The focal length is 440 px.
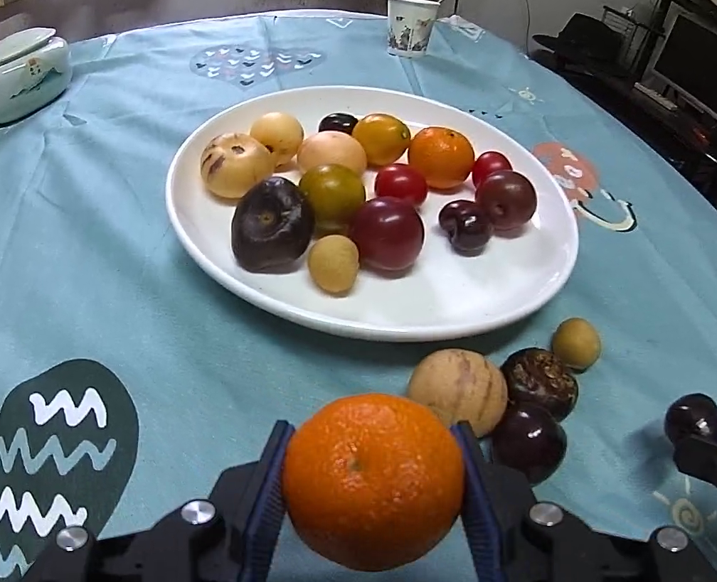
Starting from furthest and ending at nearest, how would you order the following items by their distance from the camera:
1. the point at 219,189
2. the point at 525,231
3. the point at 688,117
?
the point at 688,117 > the point at 525,231 > the point at 219,189

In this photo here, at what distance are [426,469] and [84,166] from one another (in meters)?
0.339

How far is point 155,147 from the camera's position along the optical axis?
315 millimetres

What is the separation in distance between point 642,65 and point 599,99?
1.555ft

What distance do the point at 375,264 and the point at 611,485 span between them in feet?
0.542

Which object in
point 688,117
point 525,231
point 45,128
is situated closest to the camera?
point 525,231

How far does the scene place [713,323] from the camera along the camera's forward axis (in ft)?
0.833

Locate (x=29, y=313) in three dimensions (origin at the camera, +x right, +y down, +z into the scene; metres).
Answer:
(-0.185, 0.009, 0.195)

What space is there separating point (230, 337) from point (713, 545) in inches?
10.93

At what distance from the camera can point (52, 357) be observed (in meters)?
0.180

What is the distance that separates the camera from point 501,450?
0.530 feet

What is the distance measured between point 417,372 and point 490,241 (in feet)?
0.432

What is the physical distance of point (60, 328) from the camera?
192mm

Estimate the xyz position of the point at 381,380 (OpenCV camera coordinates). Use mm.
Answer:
(11, 41, 199)

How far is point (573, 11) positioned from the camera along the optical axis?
1.153 m

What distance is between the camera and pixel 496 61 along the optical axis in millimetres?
559

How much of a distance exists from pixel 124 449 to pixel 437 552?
0.443 feet

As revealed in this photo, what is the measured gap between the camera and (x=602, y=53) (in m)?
1.033

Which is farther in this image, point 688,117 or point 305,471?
point 688,117

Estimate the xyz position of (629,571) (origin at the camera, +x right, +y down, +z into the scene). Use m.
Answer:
(0.051, 0.052, 0.058)

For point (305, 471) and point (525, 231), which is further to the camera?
point (525, 231)

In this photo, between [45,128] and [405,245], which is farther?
[45,128]

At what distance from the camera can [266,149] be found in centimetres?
26.3
